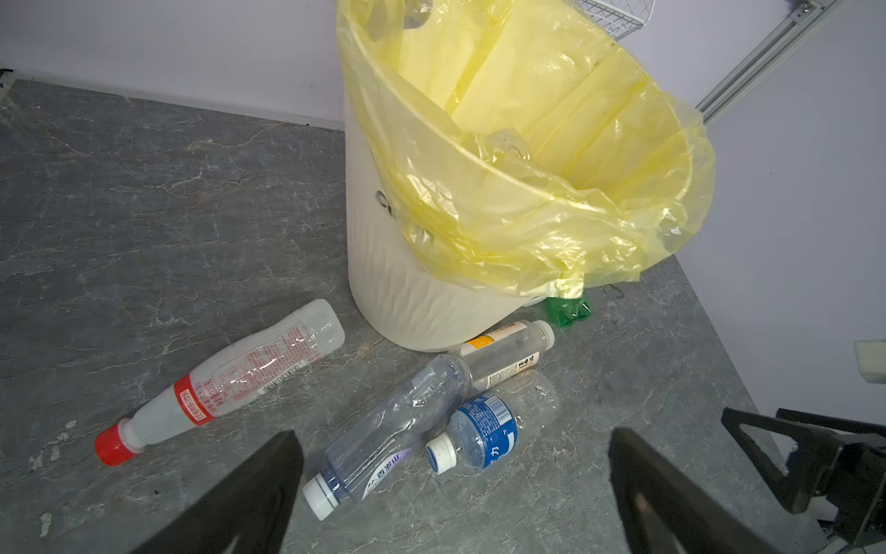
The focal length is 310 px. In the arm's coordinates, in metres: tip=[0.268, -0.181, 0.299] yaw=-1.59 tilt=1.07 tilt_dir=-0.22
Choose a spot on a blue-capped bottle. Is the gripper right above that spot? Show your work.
Blue-capped bottle: at (496, 420)
Going straight down, the gripper lands at: (358, 476)
Gap right in the image ~ 0.135 m
Gap up in the image ~ 0.048 m
Image right, in the arm's axes = (cos(yaw), sin(yaw)) = (cos(-1.59), sin(-1.59)) = (-0.019, -1.000)
Image up, in the arm's axes = (-sin(yaw), cos(yaw)) = (1.000, -0.019)
Move = gap right * image right + gap up * image up = 0.135 * (-0.019, -1.000) + 0.048 * (1.000, -0.019) = (0.045, -0.136) m
Goal = tip + move = (0.268, -0.181) + (0.045, -0.136) = (0.313, -0.317) m
Length of the move = sqrt(0.045**2 + (-0.136)**2) = 0.143 m
Lined up (within 0.02 m)? 0.143 >= 0.02, so no
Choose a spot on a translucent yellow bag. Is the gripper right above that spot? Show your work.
Translucent yellow bag: at (499, 83)
Going straight down, the gripper lands at: (358, 476)
Gap right in the image ~ 0.083 m
Gap up in the image ~ 0.341 m
Image right, in the arm's axes = (cos(yaw), sin(yaw)) = (cos(-1.59), sin(-1.59)) = (-0.019, -1.000)
Image up, in the arm's axes = (-sin(yaw), cos(yaw)) = (1.000, -0.019)
Move = gap right * image right + gap up * image up = 0.083 * (-0.019, -1.000) + 0.341 * (1.000, -0.019) = (0.339, -0.089) m
Goal = tip + move = (0.268, -0.181) + (0.339, -0.089) = (0.607, -0.270) m
Length of the move = sqrt(0.339**2 + (-0.089)**2) = 0.350 m
Lined up (within 0.02 m)? 0.350 >= 0.02, so no
